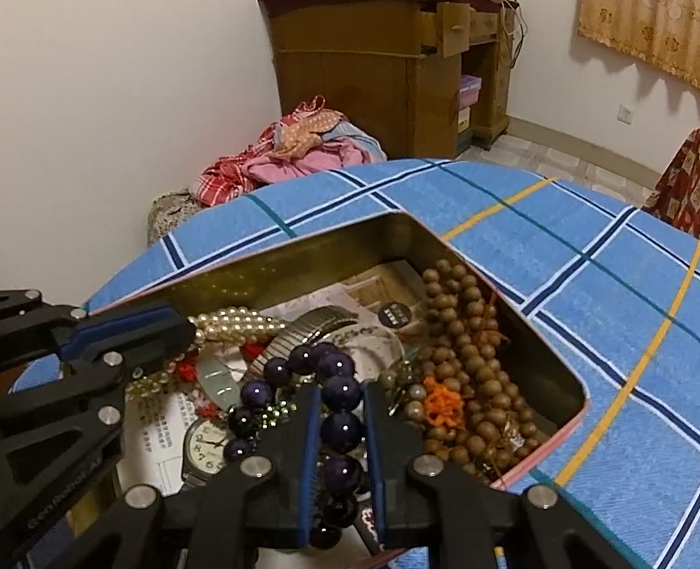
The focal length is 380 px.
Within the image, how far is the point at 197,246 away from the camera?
0.258m

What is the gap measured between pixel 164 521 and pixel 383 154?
1.221 meters

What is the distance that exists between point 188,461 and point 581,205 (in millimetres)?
345

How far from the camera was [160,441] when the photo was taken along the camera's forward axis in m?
0.155

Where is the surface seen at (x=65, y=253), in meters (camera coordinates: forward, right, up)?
(0.855, -0.817, 0.099)

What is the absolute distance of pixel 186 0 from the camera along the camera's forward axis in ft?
2.642

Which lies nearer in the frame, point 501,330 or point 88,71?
point 501,330

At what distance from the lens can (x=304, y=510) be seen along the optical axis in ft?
0.220

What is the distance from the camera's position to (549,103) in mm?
1695

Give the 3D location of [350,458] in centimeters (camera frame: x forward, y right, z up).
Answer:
(11.0, 0.0, -5.5)

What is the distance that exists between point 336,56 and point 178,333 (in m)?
1.171

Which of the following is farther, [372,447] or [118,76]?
[118,76]

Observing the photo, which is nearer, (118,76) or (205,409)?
(205,409)

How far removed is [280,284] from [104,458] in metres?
0.136

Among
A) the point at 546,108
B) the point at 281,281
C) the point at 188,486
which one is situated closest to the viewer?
the point at 188,486

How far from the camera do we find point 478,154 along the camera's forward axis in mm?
1738

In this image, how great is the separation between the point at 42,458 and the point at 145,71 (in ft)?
3.683

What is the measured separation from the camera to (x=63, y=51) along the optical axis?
0.601m

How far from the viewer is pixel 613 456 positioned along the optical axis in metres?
0.136

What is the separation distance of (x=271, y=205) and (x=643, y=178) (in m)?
2.164

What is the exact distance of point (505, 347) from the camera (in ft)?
0.522

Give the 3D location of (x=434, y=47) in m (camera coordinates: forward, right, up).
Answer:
(0.913, 0.247, 0.685)

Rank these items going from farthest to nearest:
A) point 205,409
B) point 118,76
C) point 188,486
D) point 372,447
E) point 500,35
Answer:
1. point 500,35
2. point 118,76
3. point 205,409
4. point 188,486
5. point 372,447
